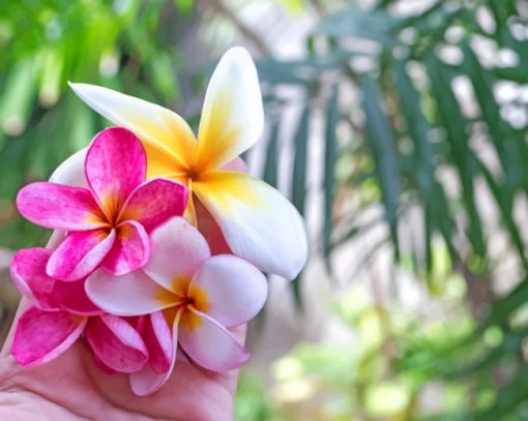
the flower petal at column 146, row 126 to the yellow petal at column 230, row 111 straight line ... 31 millimeters
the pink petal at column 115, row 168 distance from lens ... 433 millimeters
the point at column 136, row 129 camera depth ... 439 millimeters
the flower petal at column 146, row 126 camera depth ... 444 millimeters
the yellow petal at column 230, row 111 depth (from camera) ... 449 millimeters
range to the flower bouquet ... 428 millimeters
